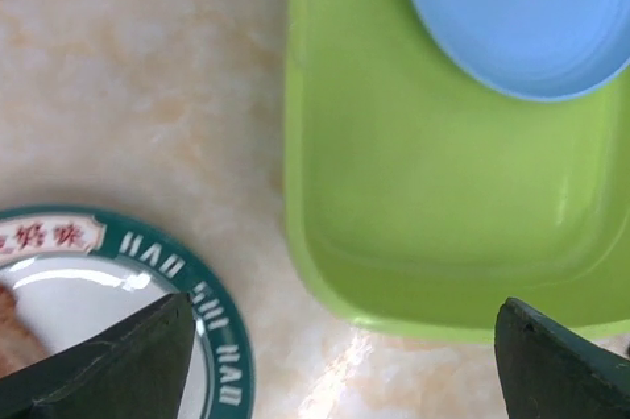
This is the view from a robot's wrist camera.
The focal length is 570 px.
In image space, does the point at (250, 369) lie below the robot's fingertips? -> Yes.
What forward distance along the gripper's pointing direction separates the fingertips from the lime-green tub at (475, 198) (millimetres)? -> That'd be 187 millimetres.
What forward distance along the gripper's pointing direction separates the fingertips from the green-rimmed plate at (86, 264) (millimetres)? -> That'd be 105 millimetres.
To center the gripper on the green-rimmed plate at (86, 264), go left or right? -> left
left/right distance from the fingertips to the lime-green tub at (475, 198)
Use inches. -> My estimate is 3.6 inches to the right.
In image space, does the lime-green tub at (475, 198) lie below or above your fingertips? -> In the camera image, the lime-green tub at (475, 198) is above the fingertips.
